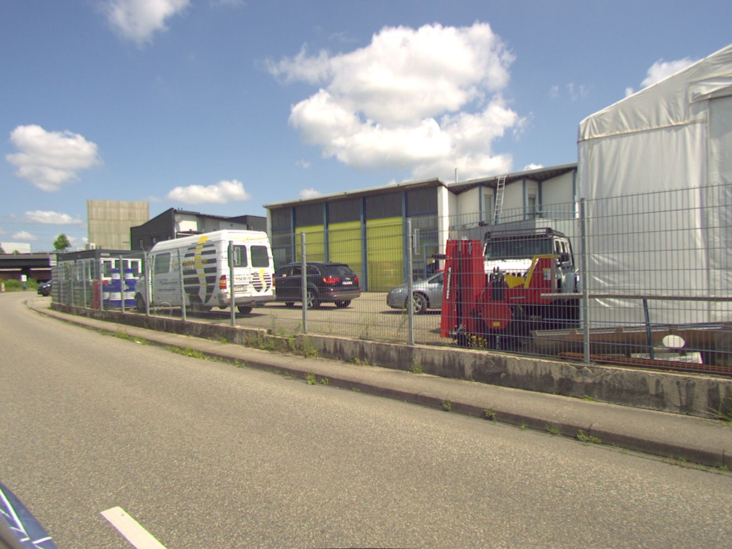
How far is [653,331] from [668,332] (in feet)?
0.50

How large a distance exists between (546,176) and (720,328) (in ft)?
69.3

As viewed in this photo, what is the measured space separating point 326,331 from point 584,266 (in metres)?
5.17

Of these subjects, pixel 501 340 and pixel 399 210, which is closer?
pixel 501 340

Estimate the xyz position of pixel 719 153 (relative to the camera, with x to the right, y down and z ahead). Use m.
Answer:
(3.95, -1.31, 5.08)

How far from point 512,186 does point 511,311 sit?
65.2 ft

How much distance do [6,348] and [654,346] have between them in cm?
1304

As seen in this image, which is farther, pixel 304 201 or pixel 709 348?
pixel 304 201

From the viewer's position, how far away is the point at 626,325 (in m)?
5.16

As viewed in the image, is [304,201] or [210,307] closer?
[210,307]

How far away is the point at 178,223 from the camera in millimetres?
50085

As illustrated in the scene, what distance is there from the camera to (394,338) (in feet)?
24.9

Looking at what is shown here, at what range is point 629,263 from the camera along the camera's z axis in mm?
5489

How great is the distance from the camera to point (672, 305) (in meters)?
5.29

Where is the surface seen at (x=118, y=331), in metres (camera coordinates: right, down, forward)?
(-6.96, 1.55, 12.87)

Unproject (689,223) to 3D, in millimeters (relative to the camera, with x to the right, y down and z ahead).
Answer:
(3684, -568, 5190)

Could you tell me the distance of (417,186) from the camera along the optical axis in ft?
87.0

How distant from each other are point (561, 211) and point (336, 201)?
48.2ft

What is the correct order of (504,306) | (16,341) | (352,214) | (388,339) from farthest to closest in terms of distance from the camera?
(352,214), (16,341), (388,339), (504,306)

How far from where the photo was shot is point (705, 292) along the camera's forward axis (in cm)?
512

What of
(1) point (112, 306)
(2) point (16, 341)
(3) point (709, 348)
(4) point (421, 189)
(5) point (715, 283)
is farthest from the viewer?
(4) point (421, 189)

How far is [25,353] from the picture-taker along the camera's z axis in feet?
32.3

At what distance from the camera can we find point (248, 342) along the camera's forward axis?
9542mm
